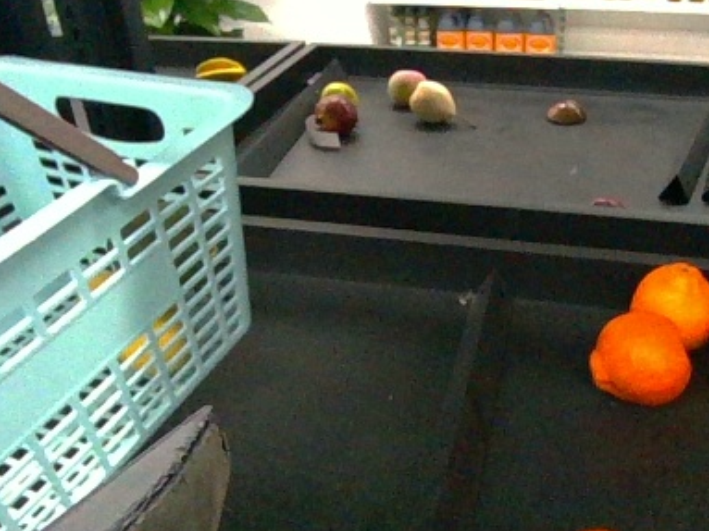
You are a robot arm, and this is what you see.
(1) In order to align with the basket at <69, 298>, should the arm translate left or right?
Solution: left
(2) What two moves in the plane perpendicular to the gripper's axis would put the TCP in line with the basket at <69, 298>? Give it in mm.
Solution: left: 218 millimeters, then down: 147 millimeters
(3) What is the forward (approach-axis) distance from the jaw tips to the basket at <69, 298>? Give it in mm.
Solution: 257 millimeters
